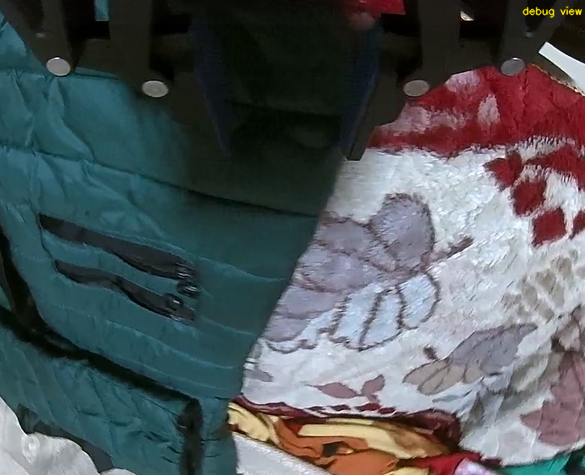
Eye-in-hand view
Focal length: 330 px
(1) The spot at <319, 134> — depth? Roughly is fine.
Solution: around 5 inches
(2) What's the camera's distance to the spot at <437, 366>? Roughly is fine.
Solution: around 10 inches
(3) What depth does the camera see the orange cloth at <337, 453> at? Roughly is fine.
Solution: around 13 inches
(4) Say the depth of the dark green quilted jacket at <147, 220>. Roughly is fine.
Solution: around 6 inches
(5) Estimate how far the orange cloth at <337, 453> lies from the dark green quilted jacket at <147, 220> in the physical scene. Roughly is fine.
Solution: around 14 inches
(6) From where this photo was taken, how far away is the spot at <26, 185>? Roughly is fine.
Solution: around 6 inches
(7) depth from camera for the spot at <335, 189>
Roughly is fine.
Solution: around 6 inches
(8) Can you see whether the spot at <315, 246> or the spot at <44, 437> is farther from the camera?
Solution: the spot at <44, 437>
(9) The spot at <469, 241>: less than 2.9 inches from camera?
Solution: no
